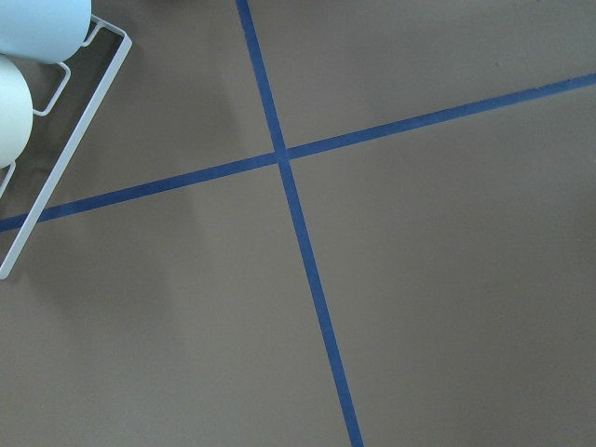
**Question:** What depth does the camera see the cup rack seen at x=70, y=153 at? Give it in inches. Answer in a sentence.
**Answer:** In camera coordinates, the cup rack seen at x=70, y=153 has a depth of 13.9 inches.

**Question:** What's the camera's distance to the surface at x=195, y=354? Give it in inches. Answer in a sentence.
**Answer:** The distance from the camera to the surface at x=195, y=354 is 13.9 inches.

**Question:** How far is the surface at x=567, y=190 from where the picture was taken? Give it in inches. Answer in a sentence.
**Answer:** From the lens, the surface at x=567, y=190 is about 14.7 inches away.

**Question:** From this vantage point, how far off is the surface at x=250, y=108? Give it in inches. Answer in a sentence.
**Answer:** From the viewpoint of this photo, the surface at x=250, y=108 is 14.3 inches away.

**Question:** Range to the surface at x=574, y=269? Give it in inches. Answer in a sentence.
**Answer:** The z-distance from the camera to the surface at x=574, y=269 is 14.6 inches.

**Question:** distance from the surface at x=567, y=190 to the cup rack seen at x=70, y=153? Give it in inches. Answer in a sentence.
**Answer:** Going straight from the surface at x=567, y=190 to the cup rack seen at x=70, y=153 covers 16.6 inches.

**Question:** How far does the surface at x=280, y=111 lie from the point of view of this shot? Give it in inches. Answer in a sentence.
**Answer:** The picture puts the surface at x=280, y=111 at a depth of 14.4 inches.

